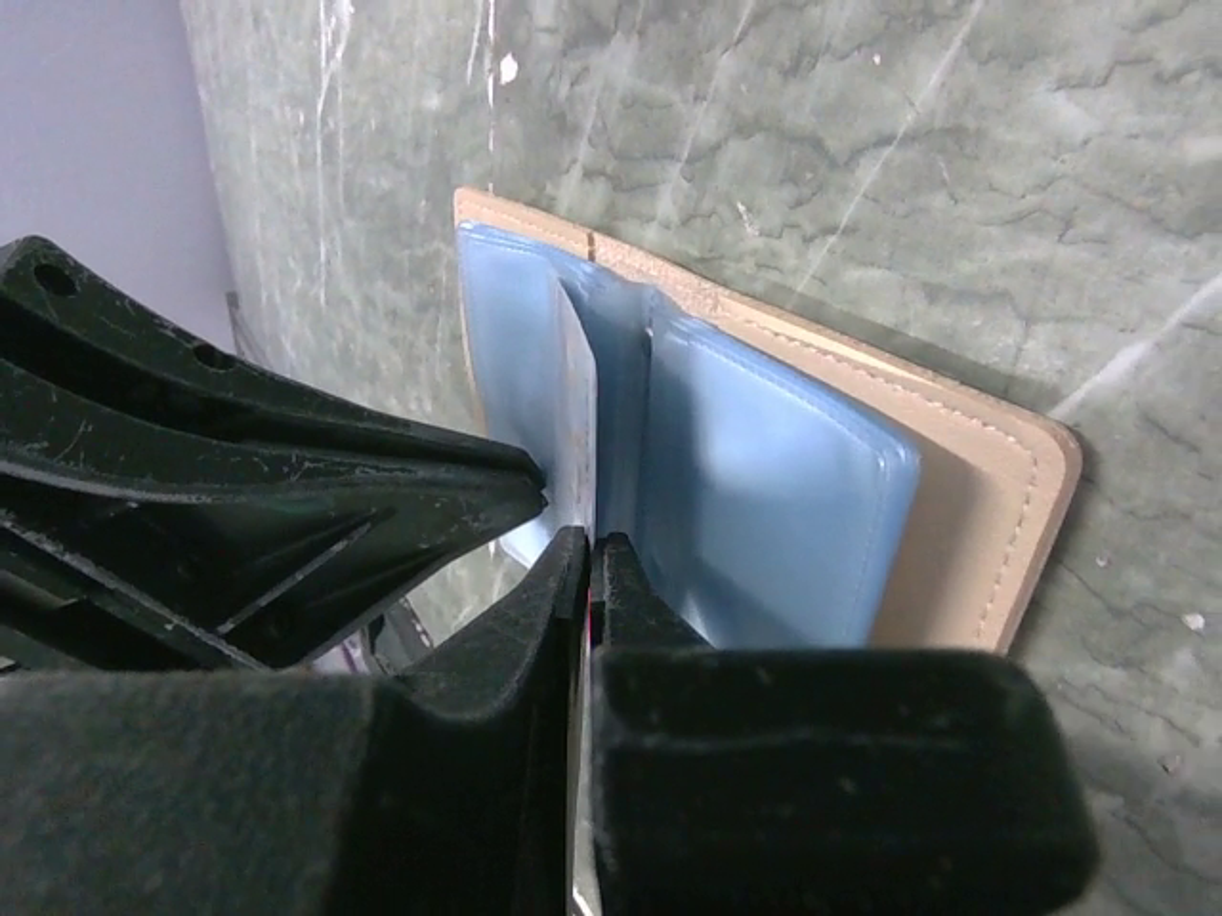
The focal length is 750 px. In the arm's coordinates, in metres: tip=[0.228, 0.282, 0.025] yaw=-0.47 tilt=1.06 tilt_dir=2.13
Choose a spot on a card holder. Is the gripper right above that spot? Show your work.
Card holder: at (757, 487)
Spot straight below the gripper: (642, 526)
Offset right in the image ≈ 0.035 m
Offset up in the image ≈ 0.023 m
Image right, in the arm's axes = (cos(yaw), sin(yaw)) = (cos(-0.47), sin(-0.47)) = (0.892, -0.453)
Image up, in the arm's axes = (-sin(yaw), cos(yaw)) = (0.453, 0.892)
Move = offset right × image right + offset up × image up = 0.035 × (0.892, -0.453) + 0.023 × (0.453, 0.892) = (0.042, 0.005) m
Goal = tip + move = (0.228, 0.282) + (0.042, 0.005) = (0.270, 0.287) m
Distance to move = √(0.042² + 0.005²) = 0.042 m
Lined up (within 0.02 m)? 0.042 ≥ 0.02, so no
